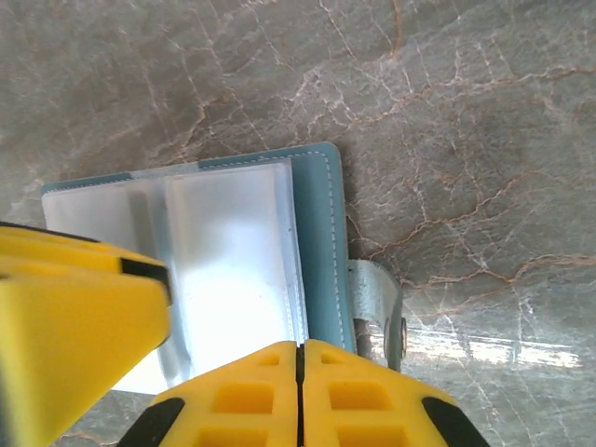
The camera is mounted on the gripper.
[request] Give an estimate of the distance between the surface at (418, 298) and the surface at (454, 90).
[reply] 69 millimeters.
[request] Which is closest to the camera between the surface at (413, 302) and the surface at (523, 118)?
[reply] The surface at (523, 118).
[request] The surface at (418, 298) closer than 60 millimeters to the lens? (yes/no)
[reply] No.
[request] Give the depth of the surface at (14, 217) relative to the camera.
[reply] 210 millimeters.
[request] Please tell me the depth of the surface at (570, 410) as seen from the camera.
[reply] 113 millimeters.
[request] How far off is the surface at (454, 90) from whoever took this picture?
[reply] 111 millimeters.
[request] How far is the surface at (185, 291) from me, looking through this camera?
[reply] 149 millimeters.
